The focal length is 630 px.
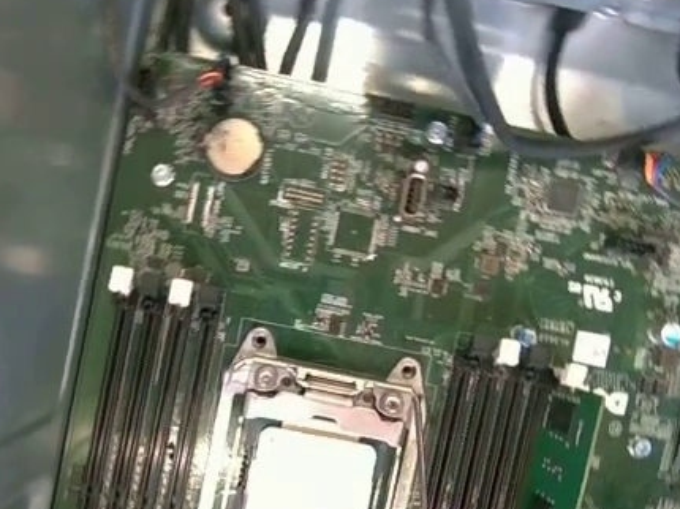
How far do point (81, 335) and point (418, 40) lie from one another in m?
0.17

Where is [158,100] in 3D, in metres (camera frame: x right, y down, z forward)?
(-0.061, -0.052, 0.213)

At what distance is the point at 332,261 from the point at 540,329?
81 millimetres

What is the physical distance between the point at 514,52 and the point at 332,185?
91 mm

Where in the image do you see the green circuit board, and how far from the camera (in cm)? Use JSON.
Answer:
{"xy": [334, 226], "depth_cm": 23.2}

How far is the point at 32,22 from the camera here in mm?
148

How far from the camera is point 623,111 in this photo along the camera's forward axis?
25.8cm

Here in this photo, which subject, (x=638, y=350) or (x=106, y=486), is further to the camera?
(x=638, y=350)

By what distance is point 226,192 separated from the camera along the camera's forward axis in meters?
0.23

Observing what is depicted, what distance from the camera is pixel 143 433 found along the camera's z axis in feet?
0.72

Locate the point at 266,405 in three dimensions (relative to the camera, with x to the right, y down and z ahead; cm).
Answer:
(-2.6, 5.4, 21.8)

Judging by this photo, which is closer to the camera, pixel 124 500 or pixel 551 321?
pixel 124 500

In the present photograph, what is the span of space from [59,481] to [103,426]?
0.089ft

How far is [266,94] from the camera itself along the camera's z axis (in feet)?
0.76

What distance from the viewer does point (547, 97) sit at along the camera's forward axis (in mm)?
247

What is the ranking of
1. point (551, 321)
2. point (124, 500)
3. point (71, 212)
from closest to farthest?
point (71, 212) → point (124, 500) → point (551, 321)

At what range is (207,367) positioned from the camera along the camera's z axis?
22.0 cm

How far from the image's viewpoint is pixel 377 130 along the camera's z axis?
0.23 metres
